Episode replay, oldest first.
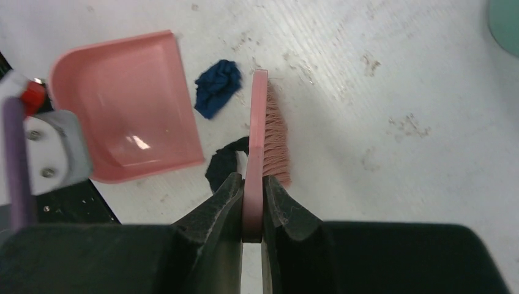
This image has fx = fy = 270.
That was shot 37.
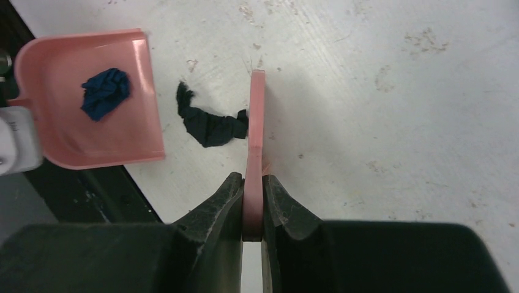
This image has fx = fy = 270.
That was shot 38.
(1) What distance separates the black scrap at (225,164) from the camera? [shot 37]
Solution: 0.297m
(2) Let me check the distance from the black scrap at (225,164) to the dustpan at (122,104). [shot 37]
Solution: 0.139m
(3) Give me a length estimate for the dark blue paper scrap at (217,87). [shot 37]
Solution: 0.064m
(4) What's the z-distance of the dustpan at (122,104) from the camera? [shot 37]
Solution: 0.306m
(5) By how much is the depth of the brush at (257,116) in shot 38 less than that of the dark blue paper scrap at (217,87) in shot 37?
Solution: 0.099m
